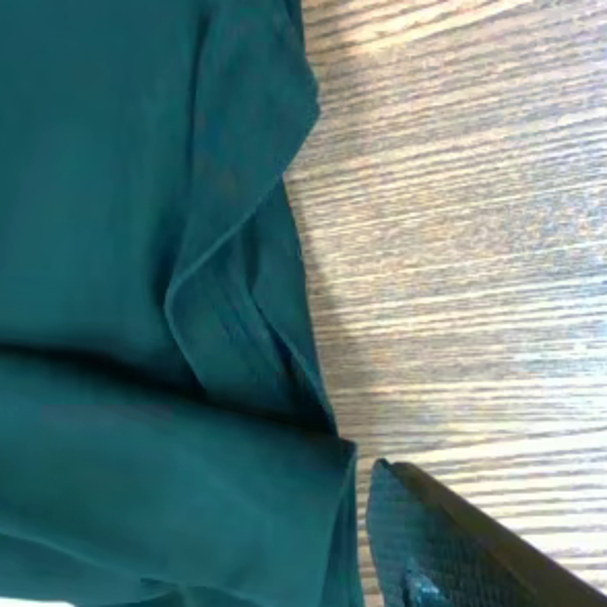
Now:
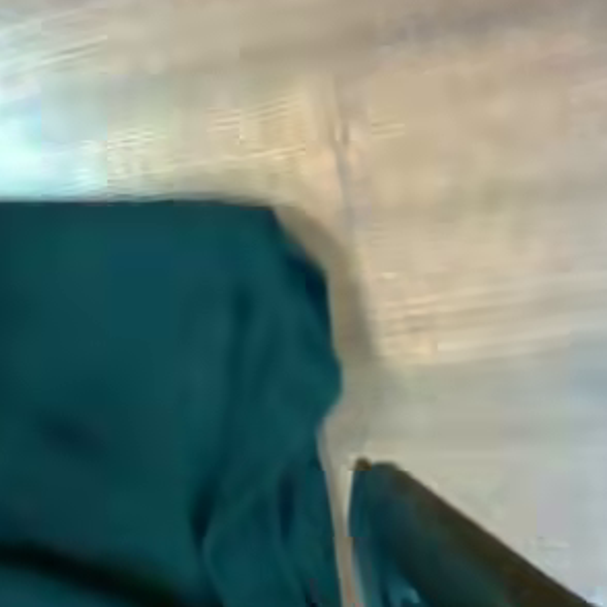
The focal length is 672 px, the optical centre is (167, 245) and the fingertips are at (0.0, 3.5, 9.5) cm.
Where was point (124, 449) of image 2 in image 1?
[73, 211]
